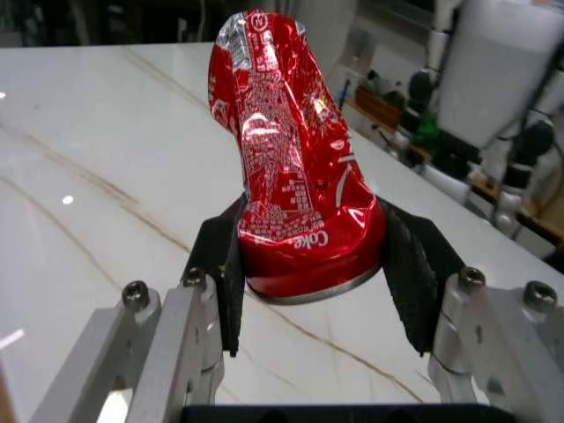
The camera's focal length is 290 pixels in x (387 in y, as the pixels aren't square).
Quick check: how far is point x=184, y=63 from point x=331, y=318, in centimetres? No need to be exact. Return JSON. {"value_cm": 69}
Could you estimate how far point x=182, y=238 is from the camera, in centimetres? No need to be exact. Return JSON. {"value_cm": 40}
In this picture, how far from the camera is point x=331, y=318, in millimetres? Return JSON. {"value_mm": 371}
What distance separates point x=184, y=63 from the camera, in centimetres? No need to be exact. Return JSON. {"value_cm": 80}
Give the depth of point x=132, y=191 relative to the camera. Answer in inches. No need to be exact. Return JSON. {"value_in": 17}
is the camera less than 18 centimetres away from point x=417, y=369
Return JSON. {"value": false}
